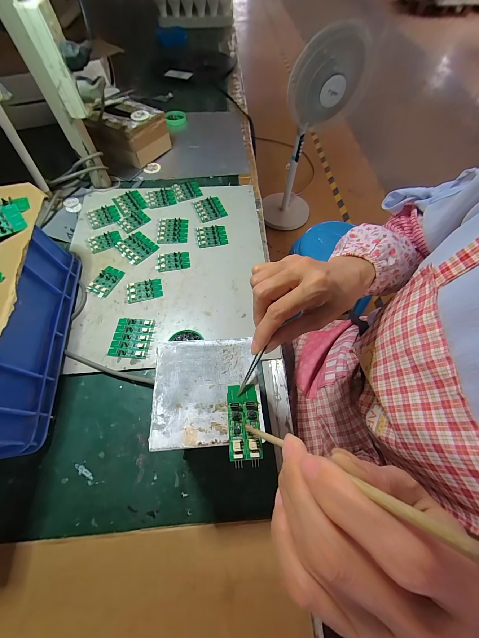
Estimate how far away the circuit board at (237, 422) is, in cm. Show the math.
Edge pixels: (235, 385), (242, 467)
Real size ≈ 7.3 cm
Size in the image = √((242 - 235)² + (467 - 385)²) = 82 px
Focal length ≈ 240 px
Depth = focal length · real size / size in the image = 240 · 7.3 / 82 = 21.4 cm
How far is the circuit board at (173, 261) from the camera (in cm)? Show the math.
Edge pixels: (156, 265), (189, 260)
Real size ≈ 6.8 cm
Size in the image = √((189 - 156)² + (265 - 260)²) = 33 px
Depth = focal length · real size / size in the image = 240 · 6.8 / 33 = 49.5 cm
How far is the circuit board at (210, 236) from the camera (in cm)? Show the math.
Edge pixels: (196, 238), (226, 234)
Real size ≈ 6.5 cm
Size in the image = √((226 - 196)² + (238 - 234)²) = 30 px
Depth = focal length · real size / size in the image = 240 · 6.5 / 30 = 52.0 cm
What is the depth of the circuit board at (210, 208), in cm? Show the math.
Edge pixels: (197, 214), (222, 204)
Real size ≈ 6.2 cm
Size in the image = √((222 - 197)² + (214 - 204)²) = 27 px
Depth = focal length · real size / size in the image = 240 · 6.2 / 27 = 55.1 cm
